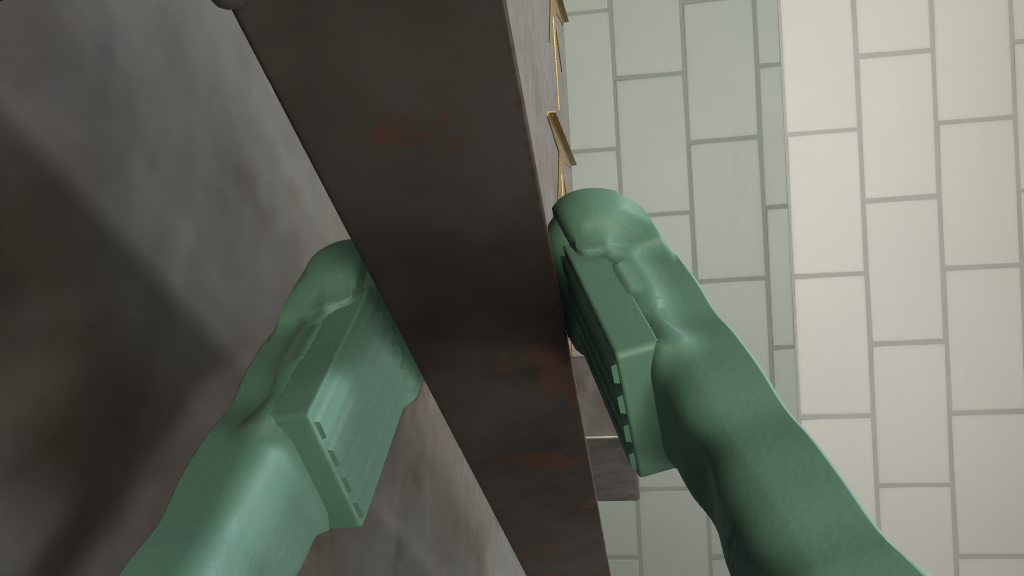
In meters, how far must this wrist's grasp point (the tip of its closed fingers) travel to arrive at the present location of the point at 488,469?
0.05

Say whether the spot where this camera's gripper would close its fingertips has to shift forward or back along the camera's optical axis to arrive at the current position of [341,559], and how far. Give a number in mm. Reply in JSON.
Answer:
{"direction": "forward", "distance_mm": 54}

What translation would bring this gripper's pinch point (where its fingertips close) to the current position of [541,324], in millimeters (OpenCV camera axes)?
(10, 5, -10)

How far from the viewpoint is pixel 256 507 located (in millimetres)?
95

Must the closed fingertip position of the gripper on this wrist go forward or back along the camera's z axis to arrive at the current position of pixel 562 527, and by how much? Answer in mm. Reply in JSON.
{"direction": "forward", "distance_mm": 71}

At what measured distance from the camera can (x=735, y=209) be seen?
100.43 inches

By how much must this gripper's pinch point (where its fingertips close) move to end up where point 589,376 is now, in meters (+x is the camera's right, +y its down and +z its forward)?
(0.059, 0.061, 0.419)

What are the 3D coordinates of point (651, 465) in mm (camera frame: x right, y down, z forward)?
(19, 24, 106)

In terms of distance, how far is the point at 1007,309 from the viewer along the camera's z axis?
2440mm

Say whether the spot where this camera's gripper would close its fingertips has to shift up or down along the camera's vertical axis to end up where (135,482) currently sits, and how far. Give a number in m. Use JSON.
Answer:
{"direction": "down", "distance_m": 0.027}

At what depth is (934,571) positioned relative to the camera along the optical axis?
249.5 centimetres

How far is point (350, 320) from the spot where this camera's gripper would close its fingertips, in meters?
0.03

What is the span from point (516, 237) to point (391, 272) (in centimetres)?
1.8

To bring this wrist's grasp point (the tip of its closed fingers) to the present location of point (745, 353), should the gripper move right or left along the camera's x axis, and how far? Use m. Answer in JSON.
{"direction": "right", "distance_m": 0.032}

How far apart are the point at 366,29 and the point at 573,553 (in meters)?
0.18

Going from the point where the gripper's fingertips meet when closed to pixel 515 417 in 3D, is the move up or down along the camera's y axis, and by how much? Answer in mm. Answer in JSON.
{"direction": "down", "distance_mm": 24}

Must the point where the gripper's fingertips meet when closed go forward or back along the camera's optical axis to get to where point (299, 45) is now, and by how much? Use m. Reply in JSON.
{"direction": "back", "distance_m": 0.059}

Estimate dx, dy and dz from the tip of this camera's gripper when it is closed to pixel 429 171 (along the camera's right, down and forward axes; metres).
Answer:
(-0.005, -0.014, -0.042)

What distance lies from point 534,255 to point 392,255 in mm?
20

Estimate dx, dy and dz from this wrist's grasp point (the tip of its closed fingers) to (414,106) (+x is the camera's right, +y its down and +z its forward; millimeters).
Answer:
(-6, -20, -50)
